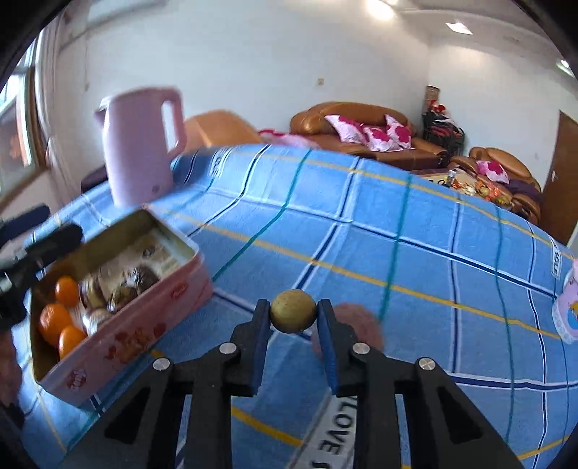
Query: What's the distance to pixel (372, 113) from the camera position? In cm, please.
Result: 231.2
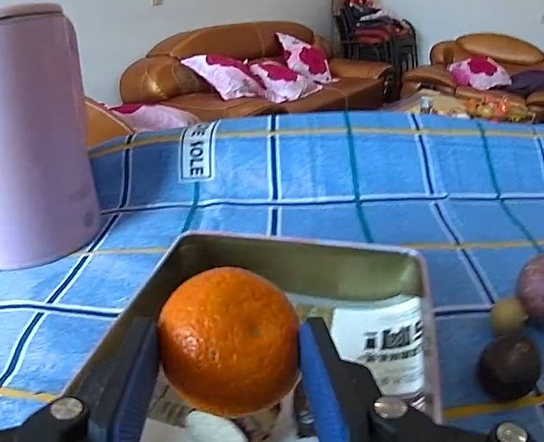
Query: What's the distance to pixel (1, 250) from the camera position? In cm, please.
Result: 29.7
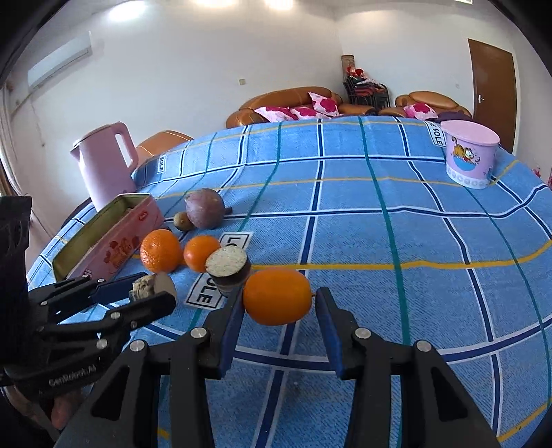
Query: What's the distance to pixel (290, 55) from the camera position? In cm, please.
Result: 236.7
